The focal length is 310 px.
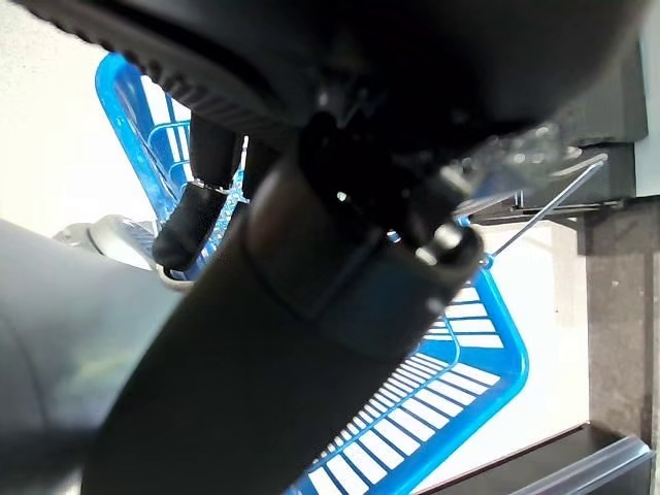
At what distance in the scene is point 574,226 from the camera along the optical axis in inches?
29.16

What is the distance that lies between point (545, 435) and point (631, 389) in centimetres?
22.0

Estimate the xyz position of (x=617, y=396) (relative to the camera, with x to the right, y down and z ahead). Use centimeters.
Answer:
(68.1, 31.7, 72.7)

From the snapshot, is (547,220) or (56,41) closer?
(56,41)

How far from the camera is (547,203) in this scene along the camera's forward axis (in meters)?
0.509

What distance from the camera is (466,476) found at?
0.668m

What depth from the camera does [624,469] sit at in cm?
62.9

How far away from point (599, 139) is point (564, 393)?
598 mm

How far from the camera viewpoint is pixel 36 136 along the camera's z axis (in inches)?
16.54

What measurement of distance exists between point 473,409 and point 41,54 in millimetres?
683

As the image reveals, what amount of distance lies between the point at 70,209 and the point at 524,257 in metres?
0.843

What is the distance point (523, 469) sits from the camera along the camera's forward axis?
0.669 metres

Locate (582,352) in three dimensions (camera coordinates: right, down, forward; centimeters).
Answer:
(62.8, 22.2, 77.3)

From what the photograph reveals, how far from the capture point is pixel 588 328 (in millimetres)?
770

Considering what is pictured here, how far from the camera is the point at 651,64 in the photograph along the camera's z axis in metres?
0.534

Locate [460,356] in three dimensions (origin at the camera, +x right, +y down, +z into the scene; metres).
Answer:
(0.138, 0.099, 0.332)

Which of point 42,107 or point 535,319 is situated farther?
point 535,319

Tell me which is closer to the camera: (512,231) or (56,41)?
(56,41)

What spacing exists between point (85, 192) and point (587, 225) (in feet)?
3.313

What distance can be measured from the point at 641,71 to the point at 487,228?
0.379 meters

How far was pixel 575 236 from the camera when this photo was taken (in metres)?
0.744
